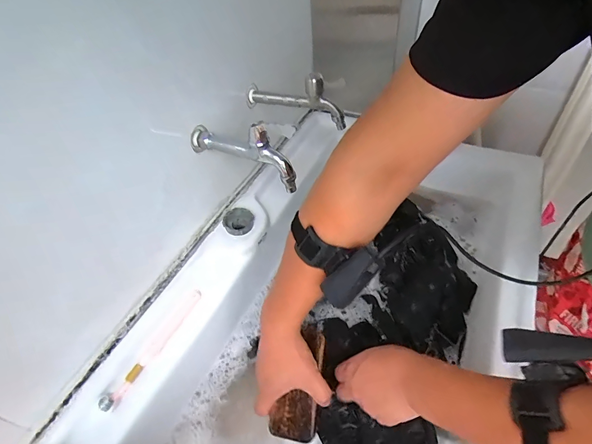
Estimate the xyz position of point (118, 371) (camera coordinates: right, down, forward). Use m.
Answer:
(-0.232, 0.196, 0.458)

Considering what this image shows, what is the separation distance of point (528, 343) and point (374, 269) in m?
0.14

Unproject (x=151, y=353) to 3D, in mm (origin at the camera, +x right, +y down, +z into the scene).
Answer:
(-199, 181, 480)

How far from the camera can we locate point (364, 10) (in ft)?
3.48

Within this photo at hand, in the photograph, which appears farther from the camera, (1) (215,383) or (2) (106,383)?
(1) (215,383)

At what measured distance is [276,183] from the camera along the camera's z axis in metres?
0.69

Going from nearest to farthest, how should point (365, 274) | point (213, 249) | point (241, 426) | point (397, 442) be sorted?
1. point (365, 274)
2. point (397, 442)
3. point (241, 426)
4. point (213, 249)

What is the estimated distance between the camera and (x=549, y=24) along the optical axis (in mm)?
256

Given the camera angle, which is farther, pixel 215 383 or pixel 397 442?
pixel 215 383

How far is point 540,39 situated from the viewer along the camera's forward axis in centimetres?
26.2

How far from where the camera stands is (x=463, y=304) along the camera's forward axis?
566mm

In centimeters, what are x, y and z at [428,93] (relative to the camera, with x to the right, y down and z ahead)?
(11.2, -10.8, 29.4)

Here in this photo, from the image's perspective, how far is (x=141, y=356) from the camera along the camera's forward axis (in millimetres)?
474

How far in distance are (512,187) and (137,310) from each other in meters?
0.71

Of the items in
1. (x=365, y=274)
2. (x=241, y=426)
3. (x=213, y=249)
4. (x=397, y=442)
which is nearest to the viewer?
(x=365, y=274)

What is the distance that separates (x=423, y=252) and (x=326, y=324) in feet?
0.80

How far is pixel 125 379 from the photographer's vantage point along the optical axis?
18.01 inches

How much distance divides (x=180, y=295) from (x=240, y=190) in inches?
8.92

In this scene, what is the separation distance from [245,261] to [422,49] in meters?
0.41

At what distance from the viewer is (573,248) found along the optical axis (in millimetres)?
563

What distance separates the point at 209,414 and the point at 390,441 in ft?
0.86

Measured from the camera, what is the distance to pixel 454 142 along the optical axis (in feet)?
1.05

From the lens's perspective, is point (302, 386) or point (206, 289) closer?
point (302, 386)
